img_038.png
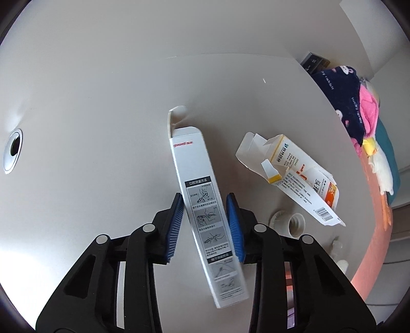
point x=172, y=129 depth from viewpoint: 135 millimetres
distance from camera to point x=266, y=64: 233 millimetres
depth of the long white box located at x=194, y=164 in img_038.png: 116 millimetres
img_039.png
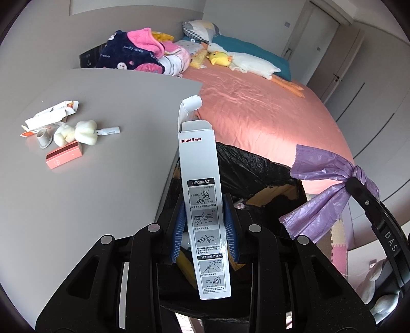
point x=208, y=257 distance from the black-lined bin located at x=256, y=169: 337 millimetres
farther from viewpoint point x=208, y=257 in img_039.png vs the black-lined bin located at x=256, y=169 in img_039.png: the black-lined bin located at x=256, y=169 in img_039.png
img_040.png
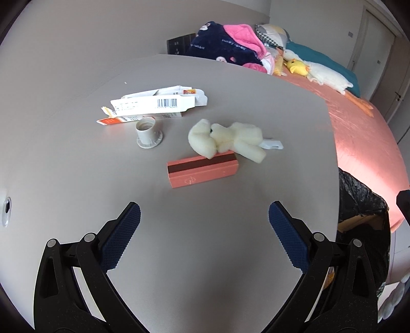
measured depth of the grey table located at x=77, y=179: 149 millimetres
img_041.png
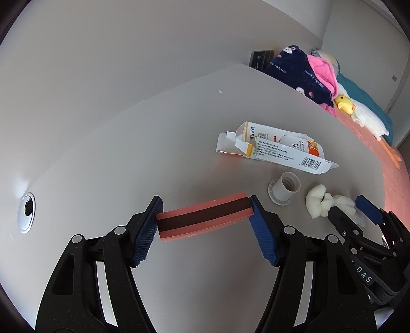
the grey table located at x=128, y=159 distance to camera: 173 millimetres
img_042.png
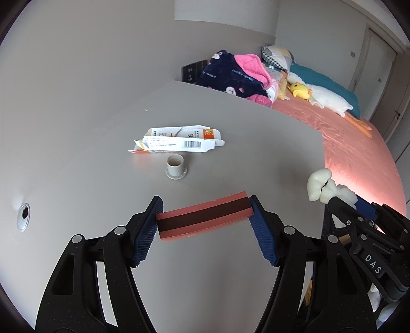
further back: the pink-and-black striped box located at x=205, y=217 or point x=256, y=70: point x=256, y=70
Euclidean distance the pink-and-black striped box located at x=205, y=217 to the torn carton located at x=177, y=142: 148 millimetres
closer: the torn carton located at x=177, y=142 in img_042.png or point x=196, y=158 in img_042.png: the torn carton located at x=177, y=142 in img_042.png
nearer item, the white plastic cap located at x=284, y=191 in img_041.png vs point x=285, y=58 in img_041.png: the white plastic cap located at x=284, y=191 in img_041.png
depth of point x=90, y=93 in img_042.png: 251 millimetres
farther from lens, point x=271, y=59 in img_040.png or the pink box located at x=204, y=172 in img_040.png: point x=271, y=59 in img_040.png
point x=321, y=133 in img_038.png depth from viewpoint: 209 millimetres
